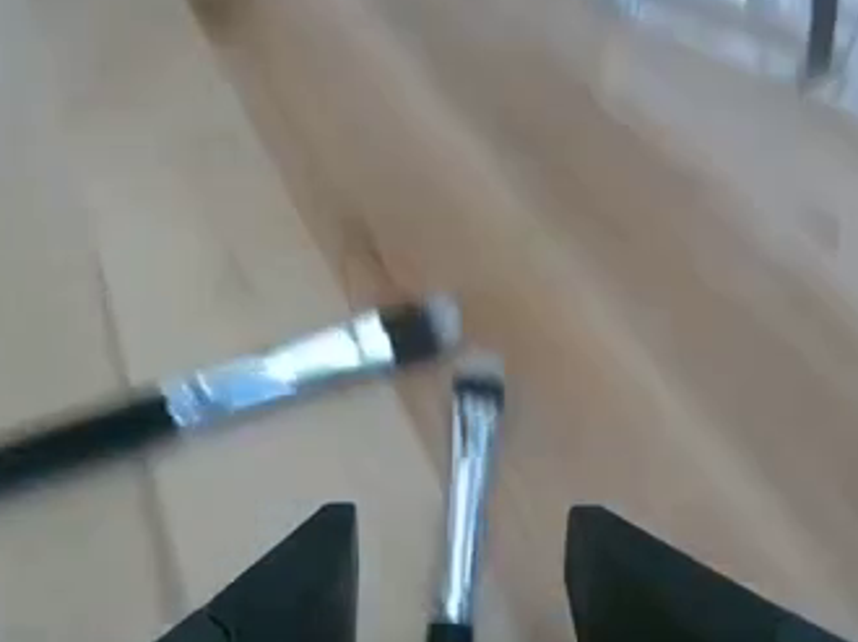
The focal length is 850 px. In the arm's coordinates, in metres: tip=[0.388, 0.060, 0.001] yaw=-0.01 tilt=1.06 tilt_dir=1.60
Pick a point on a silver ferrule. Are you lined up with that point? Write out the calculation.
Silver ferrule: at (458, 567)
Spot straight below the gripper: (464, 604)
Offset right in the image ≈ 0.000 m
Offset up in the image ≈ 0.006 m
Image right, in the arm's axes = (cos(yaw), sin(yaw)) = (cos(-0.01), sin(-0.01)) = (1.000, -0.010)
Image up, in the arm's axes = (-sin(yaw), cos(yaw)) = (0.010, 1.000)
Move = offset right · image right + offset up · image up = 0.000 · (1.000, -0.010) + 0.006 · (0.010, 1.000) = (0.000, 0.006) m
Target = tip + move = (0.388, 0.060) + (0.000, 0.006) = (0.388, 0.066) m
Distance to move = √(0.000² + 0.006²) = 0.006 m
Lined up (within 0.02 m)? 0.006 < 0.02, so yes
